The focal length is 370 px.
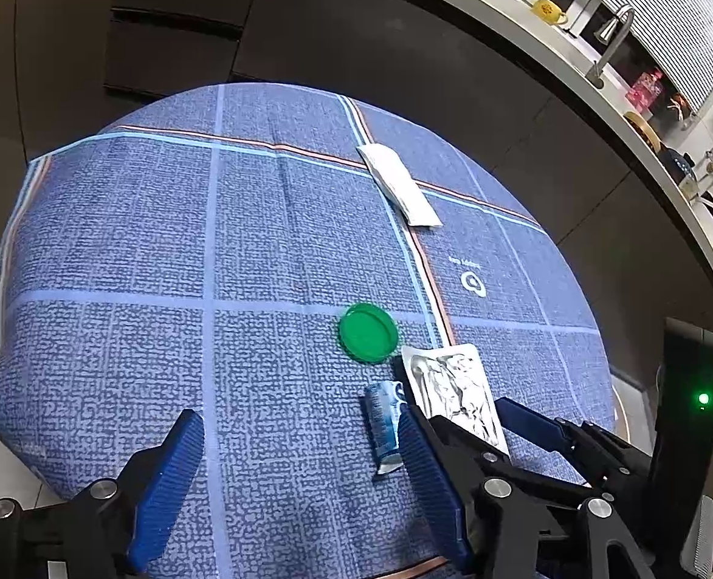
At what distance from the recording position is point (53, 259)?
16.0cm

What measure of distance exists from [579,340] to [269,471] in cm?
35.4

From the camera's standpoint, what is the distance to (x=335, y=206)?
0.958 ft

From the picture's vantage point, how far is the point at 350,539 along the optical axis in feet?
0.484

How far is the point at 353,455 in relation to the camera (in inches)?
7.00

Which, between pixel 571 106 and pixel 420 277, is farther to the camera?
pixel 571 106

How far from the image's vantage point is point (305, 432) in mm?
174

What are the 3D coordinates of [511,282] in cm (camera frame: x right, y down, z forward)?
(15.6, -1.0, 35.3)

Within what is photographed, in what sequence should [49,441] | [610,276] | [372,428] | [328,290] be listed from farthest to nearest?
[610,276], [328,290], [372,428], [49,441]

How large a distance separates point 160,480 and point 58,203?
0.211 metres

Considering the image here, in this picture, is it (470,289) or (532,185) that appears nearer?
(470,289)

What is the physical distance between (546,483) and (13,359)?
10.19 inches

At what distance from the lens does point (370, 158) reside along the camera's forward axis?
354 mm

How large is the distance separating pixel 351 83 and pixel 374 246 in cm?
64.2

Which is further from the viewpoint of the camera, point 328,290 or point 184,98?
point 184,98

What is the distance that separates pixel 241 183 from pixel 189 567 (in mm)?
246

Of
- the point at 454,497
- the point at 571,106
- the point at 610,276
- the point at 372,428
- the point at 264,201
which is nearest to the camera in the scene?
the point at 454,497

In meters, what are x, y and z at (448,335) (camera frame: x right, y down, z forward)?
(0.067, 0.032, 0.264)

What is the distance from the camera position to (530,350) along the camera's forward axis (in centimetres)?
30.5

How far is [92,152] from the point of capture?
216mm

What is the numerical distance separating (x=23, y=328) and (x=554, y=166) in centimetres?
105.2

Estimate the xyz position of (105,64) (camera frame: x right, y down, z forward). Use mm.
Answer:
(-610, -613, 674)

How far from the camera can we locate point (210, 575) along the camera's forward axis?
11.1 cm
